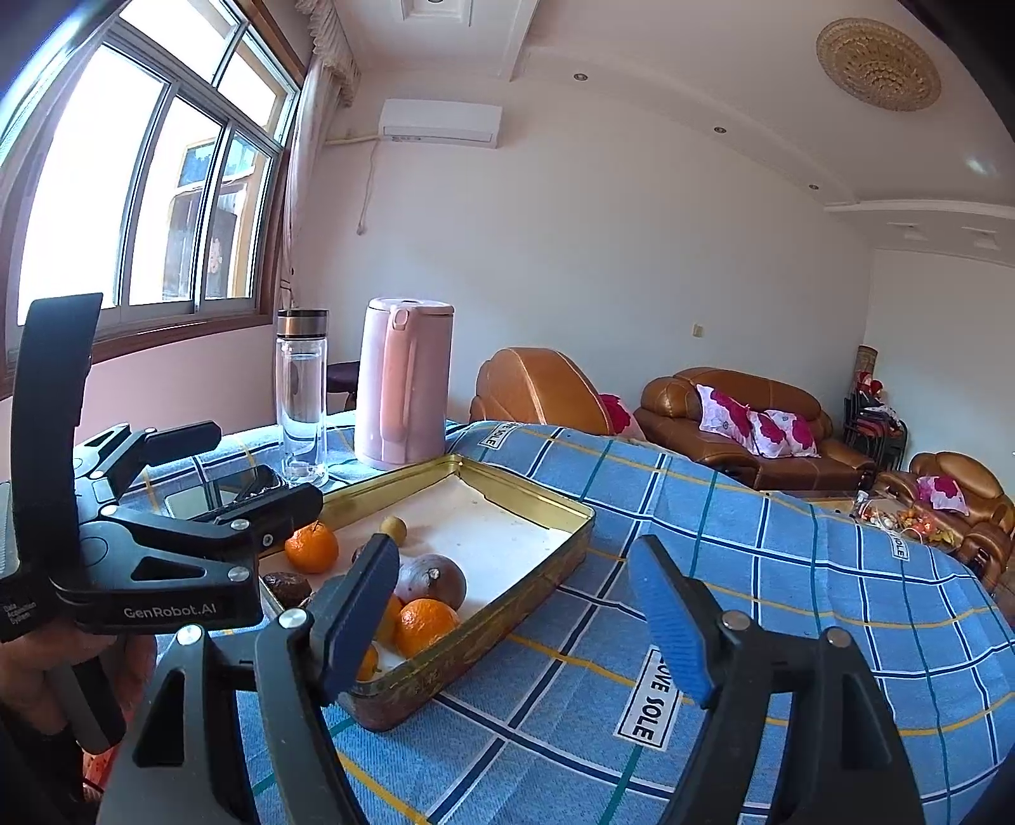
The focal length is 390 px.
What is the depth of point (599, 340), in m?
2.616
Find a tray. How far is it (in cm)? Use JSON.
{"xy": [379, 703], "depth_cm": 16.1}
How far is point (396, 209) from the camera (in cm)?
214.3
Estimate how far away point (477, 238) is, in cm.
229.3
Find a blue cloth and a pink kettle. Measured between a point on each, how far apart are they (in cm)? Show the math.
Blue cloth: at (516, 743), depth ≈ 17.5 cm
Pink kettle: at (406, 336), depth ≈ 41.2 cm
Offset in the image plane ≈ 31.2 cm
Depth offset = 41.2 - 17.5 = 23.7 cm
Distance = √(offset in the image plane² + depth offset²) = √(31.2² + 23.7²) = 39.2 cm
